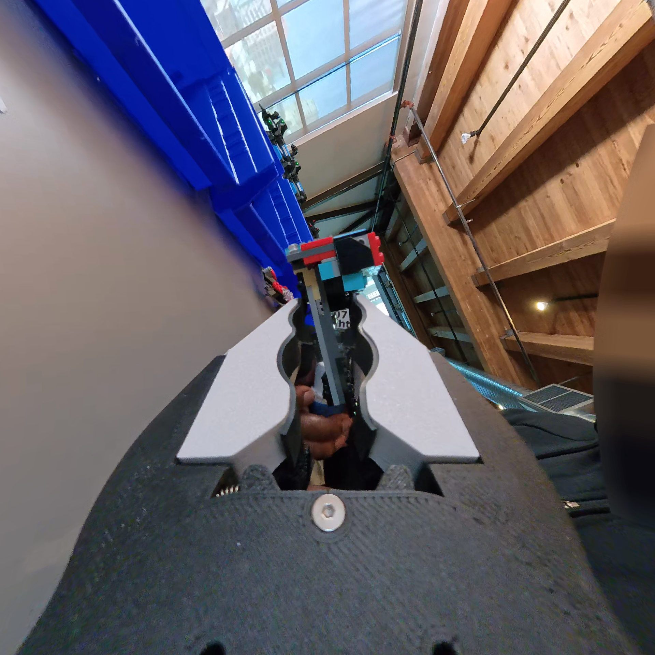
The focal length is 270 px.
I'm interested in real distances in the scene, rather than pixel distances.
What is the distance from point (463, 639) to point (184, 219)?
0.33 m

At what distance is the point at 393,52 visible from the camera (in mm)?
3362

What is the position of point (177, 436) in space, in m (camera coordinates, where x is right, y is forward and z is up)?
(-0.037, 0.068, -0.027)

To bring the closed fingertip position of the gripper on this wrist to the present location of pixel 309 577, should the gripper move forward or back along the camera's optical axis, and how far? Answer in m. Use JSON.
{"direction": "back", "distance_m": 0.109}

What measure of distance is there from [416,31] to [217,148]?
386.0 centimetres

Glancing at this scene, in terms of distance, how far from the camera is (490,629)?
0.04 m

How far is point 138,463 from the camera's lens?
6.2 cm

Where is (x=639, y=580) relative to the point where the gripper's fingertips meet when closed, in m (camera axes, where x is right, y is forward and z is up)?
(0.215, 0.037, -0.191)

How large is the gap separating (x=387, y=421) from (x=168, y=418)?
5.7cm

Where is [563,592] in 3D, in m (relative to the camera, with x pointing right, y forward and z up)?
(0.038, 0.044, -0.043)

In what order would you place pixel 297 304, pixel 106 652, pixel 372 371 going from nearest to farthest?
pixel 106 652, pixel 372 371, pixel 297 304

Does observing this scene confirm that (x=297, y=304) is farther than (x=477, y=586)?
Yes

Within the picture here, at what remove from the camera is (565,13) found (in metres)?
2.19

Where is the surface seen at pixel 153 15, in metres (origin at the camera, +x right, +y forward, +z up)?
(-0.239, 0.377, 0.428)

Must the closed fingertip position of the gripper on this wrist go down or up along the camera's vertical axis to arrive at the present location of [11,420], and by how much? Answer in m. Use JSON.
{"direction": "down", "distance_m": 0.046}

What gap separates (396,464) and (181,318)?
0.19 m

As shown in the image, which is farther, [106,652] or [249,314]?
[249,314]

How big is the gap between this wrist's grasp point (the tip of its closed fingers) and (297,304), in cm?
3.1

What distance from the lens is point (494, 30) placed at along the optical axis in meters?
2.77

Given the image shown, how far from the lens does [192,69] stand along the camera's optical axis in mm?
435

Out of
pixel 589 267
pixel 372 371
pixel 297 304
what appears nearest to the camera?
pixel 372 371

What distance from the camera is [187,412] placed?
7.4 centimetres

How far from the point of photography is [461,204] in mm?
4176

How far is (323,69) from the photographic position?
10.500ft

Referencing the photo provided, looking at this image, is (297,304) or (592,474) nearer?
(297,304)

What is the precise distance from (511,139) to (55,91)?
3774mm

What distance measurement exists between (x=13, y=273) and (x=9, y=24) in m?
0.18
